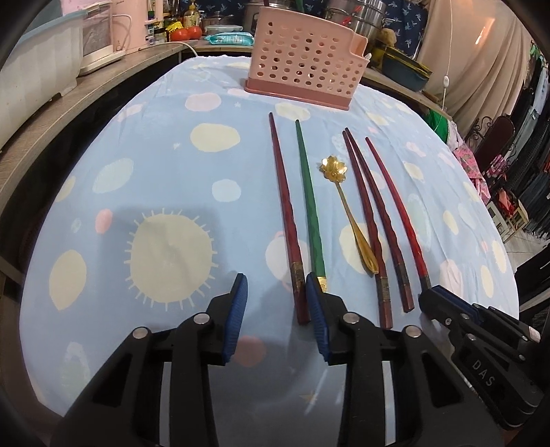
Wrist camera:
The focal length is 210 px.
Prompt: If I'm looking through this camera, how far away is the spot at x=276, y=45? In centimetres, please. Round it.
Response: About 22 centimetres from the camera.

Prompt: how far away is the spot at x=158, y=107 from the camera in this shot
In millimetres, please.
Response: Close to 224 millimetres.

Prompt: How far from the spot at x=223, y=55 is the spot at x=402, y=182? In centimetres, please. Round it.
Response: I get 53 centimetres.

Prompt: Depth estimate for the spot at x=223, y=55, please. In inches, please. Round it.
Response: Close to 16 inches.

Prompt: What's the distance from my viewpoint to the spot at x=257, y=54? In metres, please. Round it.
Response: It's about 0.24 metres away.

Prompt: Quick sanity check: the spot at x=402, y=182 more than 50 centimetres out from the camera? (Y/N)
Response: N

